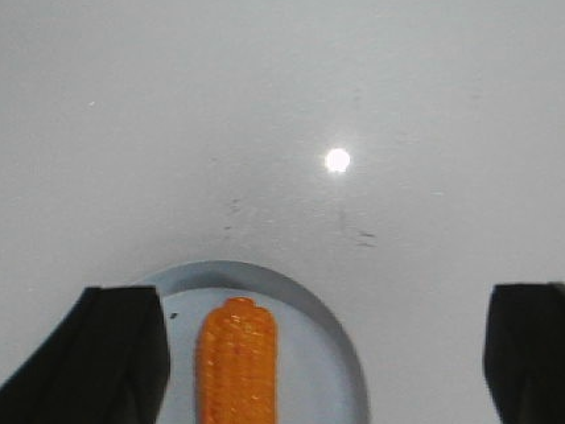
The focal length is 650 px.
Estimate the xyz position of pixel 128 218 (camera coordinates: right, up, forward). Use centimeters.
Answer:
(-9.9, -0.4, 42.6)

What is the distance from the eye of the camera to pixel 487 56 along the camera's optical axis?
47.4 cm

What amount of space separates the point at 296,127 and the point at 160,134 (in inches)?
3.70

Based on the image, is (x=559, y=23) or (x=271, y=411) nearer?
(x=271, y=411)

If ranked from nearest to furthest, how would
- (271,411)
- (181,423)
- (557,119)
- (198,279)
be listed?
(271,411)
(181,423)
(198,279)
(557,119)

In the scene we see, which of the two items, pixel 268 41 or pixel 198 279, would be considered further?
pixel 268 41

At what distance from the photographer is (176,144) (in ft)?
1.466

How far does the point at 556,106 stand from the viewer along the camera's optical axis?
17.99 inches

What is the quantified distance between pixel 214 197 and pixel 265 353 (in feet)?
0.392

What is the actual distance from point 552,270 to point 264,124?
21.2cm

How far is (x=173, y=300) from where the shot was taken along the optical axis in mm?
404

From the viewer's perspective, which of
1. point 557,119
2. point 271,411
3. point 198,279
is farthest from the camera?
point 557,119

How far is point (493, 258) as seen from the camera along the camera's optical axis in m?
0.414

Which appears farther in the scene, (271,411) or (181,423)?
(181,423)

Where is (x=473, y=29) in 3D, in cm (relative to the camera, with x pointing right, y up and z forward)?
(14.6, 13.9, 48.4)

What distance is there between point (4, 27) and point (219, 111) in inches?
6.93

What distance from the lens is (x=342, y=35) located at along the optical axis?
0.482 meters

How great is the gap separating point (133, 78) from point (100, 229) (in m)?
0.116

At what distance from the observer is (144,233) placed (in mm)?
422

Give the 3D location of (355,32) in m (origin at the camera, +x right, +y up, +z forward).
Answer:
(0.055, 0.136, 0.483)

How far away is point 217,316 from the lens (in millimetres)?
362

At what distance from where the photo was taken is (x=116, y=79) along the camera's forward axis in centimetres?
46.7

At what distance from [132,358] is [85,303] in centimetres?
1.7
